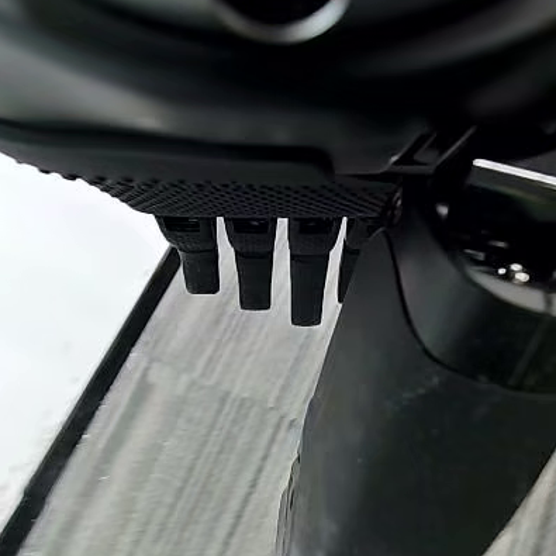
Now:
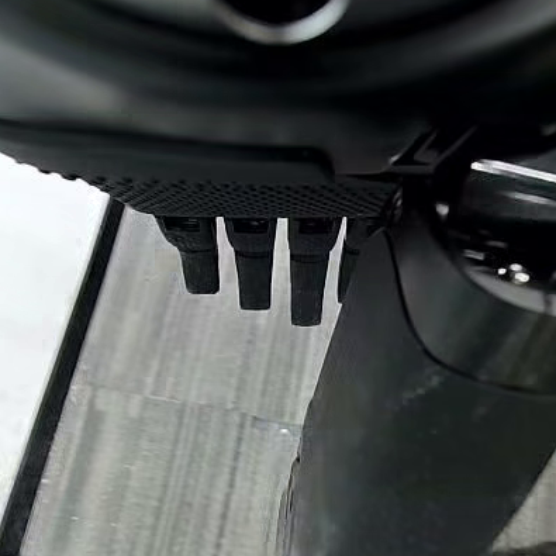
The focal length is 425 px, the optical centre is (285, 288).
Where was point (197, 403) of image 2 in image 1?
[240, 395]
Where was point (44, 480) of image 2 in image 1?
[85, 435]
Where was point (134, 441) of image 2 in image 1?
[173, 418]
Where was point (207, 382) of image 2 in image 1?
[253, 377]
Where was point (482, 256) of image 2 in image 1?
on the gripper
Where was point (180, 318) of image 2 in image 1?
[241, 311]
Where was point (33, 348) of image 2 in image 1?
[105, 307]
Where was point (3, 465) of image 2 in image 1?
[54, 408]
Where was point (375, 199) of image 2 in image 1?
on the gripper
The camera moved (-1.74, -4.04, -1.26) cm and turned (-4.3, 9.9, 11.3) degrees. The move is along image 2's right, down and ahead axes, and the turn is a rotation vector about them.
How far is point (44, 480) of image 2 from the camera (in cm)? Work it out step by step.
In image 1: (85, 435)
Lens distortion: small
Corrected for the turn = (85, 435) rotated by (4.3, -9.9, -11.3) degrees = (28, 458)
Shift in y = 458 - 480 = -22 px
Pixels from centre = 458 - 288 = 170 px
Depth = (focal length * move down - pixels from centre * move ahead) / shift = (425 * (-4.04) - 170 * (-1.26)) / (-22) = (-1717 - (-214.2)) / (-22) = -1502.8 / (-22) = 68.3 cm
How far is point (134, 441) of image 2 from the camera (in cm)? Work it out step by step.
In image 1: (173, 418)
Lens distortion: small
Corrected for the turn = (173, 418) rotated by (4.3, -9.9, -11.3) degrees = (120, 418)
Shift in y = 418 - 441 = -23 px
Pixels from centre = 418 - 288 = 130 px
Depth = (focal length * move down - pixels from centre * move ahead) / shift = (425 * (-4.04) - 130 * (-1.26)) / (-23) = (-1717 - (-163.8)) / (-23) = -1553.2 / (-23) = 67.5 cm
